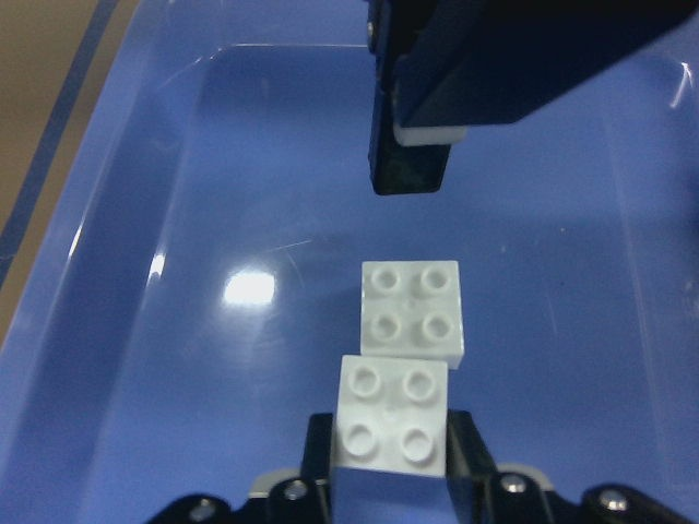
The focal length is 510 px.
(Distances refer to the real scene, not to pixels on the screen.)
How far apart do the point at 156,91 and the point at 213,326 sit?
0.344ft

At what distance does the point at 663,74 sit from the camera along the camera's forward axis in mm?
218

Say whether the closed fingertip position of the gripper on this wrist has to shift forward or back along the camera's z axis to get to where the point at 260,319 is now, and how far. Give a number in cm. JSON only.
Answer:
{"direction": "forward", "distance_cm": 2.7}

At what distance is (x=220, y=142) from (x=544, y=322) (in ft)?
0.500

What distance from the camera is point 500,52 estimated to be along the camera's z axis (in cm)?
6.5

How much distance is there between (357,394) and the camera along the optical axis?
0.146 meters

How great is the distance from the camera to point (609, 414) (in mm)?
164

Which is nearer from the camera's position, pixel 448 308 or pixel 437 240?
pixel 448 308

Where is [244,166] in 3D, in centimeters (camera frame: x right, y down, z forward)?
(-4.6, -4.1, 21.7)

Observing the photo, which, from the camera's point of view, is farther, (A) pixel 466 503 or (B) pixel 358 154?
(B) pixel 358 154

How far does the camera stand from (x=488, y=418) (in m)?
0.166

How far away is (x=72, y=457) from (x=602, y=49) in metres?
0.183

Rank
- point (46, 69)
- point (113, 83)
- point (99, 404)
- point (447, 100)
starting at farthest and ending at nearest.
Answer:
1. point (46, 69)
2. point (113, 83)
3. point (99, 404)
4. point (447, 100)

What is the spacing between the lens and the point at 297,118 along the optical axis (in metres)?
0.225

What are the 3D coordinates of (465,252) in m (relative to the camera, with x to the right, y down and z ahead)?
(0.043, -0.004, 0.192)

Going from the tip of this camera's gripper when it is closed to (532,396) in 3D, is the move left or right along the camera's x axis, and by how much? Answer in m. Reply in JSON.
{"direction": "right", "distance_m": 0.048}

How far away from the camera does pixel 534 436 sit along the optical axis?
0.163 m

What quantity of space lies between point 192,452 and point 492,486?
0.102 metres

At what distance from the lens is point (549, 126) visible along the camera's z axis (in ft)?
0.698

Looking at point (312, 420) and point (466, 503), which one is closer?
point (466, 503)

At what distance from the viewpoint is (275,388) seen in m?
0.176

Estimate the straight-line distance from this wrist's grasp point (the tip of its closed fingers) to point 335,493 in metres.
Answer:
0.023

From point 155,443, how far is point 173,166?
11.3cm

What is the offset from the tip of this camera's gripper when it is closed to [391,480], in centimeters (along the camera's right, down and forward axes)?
(0.1, 1.2, 0.1)

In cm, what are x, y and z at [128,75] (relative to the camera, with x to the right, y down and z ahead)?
(-9.1, -7.6, 20.6)

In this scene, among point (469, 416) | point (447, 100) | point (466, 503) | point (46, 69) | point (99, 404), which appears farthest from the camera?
point (46, 69)

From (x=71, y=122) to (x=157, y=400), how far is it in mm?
144
